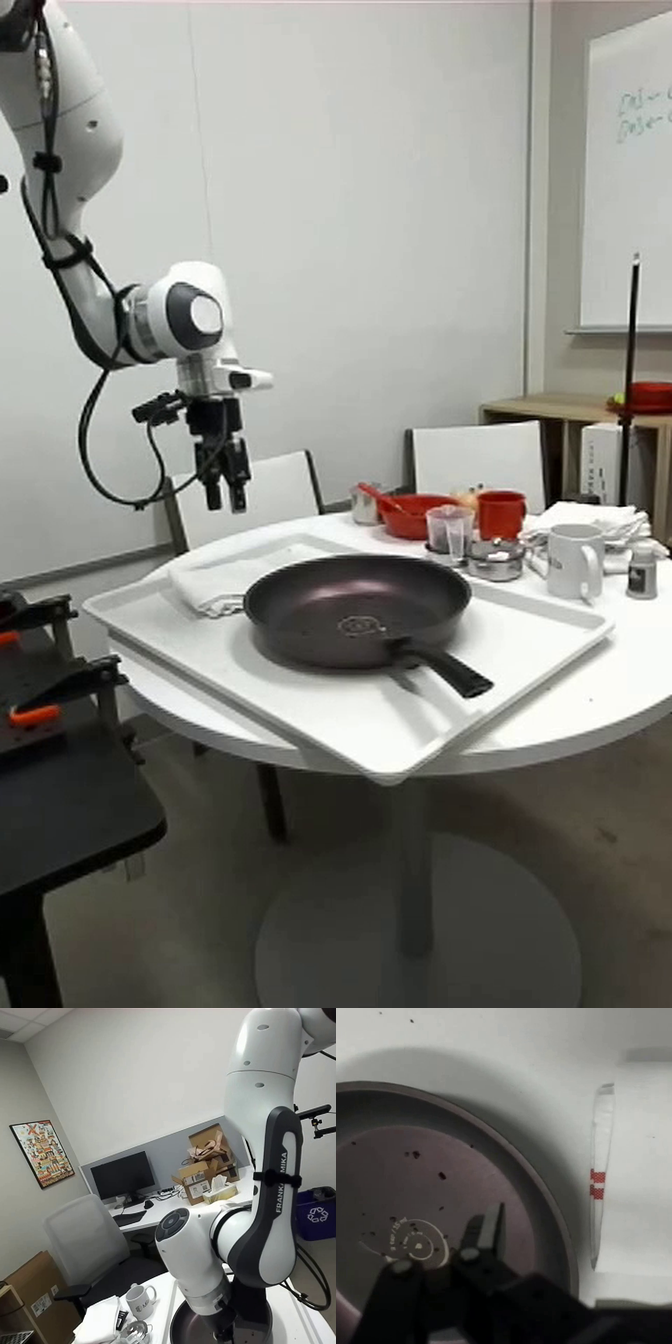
Query: Depth estimate for the surface at (589, 1036), please. Measure in centimeters. Just the number.
Result: 28.0
Query: Could you work out the distance between the surface at (536, 1185) and the surface at (457, 1068), in centimeters? Just the number.
Result: 11.7
Query: Any idea how far the surface at (560, 1230) is from the surface at (671, 1080), in centimeters? Just the number.
Result: 13.4
Query: Which of the surface at (348, 1244) and the surface at (457, 1068) is the camera farther from?
Result: surface at (348, 1244)
Query: I want to know how far the surface at (536, 1185) is from the camera. Measure in centimeters. Just the number.
Result: 28.3
Query: What's the camera depth reading for the surface at (671, 1080), in centimeters? Just the number.
Result: 26.2
Query: Measure the surface at (348, 1244) to the surface at (589, 1036), straight line. Measure in centimeters. Just the number.
Result: 30.2
